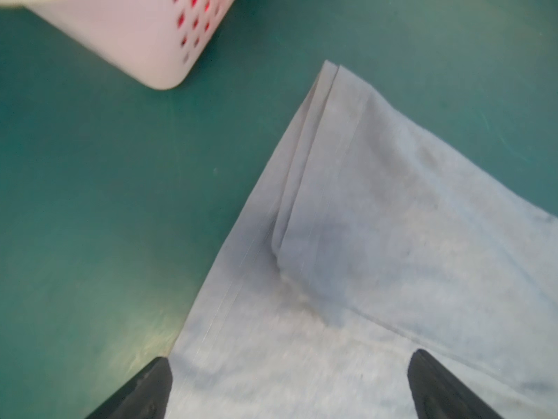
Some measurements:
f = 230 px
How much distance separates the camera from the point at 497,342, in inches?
6.0 inches.
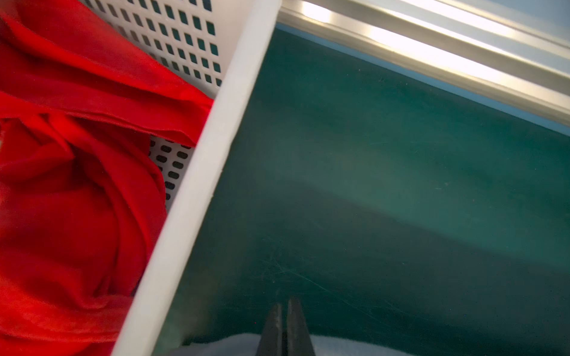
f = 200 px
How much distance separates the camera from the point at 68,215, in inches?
4.2 inches.
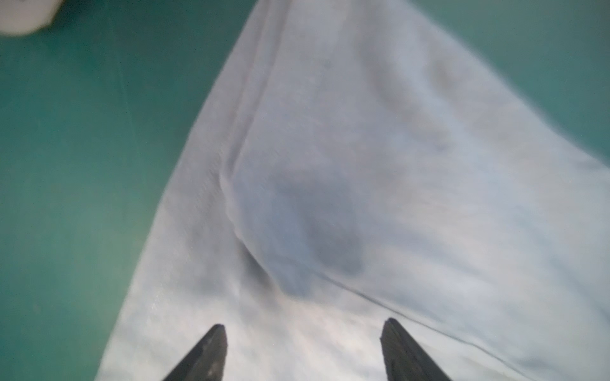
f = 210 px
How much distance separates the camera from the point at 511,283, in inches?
4.9 inches.
